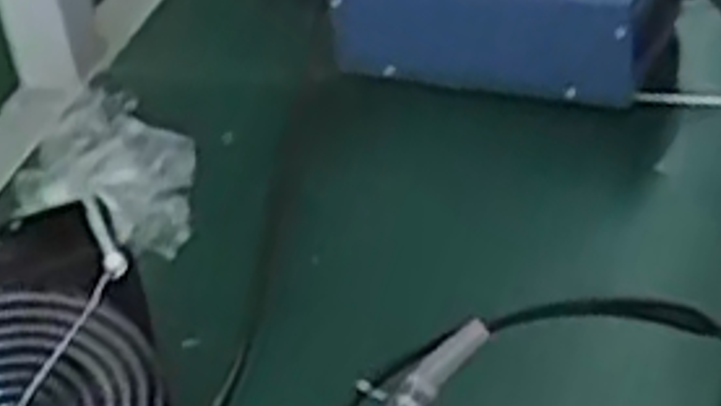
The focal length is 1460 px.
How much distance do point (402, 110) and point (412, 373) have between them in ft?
1.214

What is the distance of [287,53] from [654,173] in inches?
8.89

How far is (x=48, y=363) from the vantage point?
0.540m

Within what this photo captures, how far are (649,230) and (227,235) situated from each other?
0.265m

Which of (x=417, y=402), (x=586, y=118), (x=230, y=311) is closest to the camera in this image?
(x=417, y=402)

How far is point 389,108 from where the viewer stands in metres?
0.844

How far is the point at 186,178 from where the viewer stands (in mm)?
771

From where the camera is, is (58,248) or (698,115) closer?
(58,248)

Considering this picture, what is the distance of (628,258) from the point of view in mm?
855

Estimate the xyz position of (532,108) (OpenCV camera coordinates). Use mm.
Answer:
(96, -53, 809)

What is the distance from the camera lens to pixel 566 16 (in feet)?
2.521

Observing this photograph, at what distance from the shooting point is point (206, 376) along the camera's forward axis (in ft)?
2.074

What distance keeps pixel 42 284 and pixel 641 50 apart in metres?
0.382

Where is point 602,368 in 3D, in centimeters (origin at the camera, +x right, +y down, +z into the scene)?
(9.5, 6.5, 57.1)

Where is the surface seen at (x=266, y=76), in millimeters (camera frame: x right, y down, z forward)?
(-56, -76, 875)

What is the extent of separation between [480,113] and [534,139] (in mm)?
34

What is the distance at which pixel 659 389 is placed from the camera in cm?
58.7

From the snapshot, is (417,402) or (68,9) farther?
(68,9)

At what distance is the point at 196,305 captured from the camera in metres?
0.680

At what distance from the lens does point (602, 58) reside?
764mm

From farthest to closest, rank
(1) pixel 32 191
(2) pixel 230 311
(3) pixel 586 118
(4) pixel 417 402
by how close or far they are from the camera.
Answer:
1. (3) pixel 586 118
2. (1) pixel 32 191
3. (2) pixel 230 311
4. (4) pixel 417 402

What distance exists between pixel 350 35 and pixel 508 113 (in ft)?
0.328

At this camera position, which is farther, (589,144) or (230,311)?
(589,144)
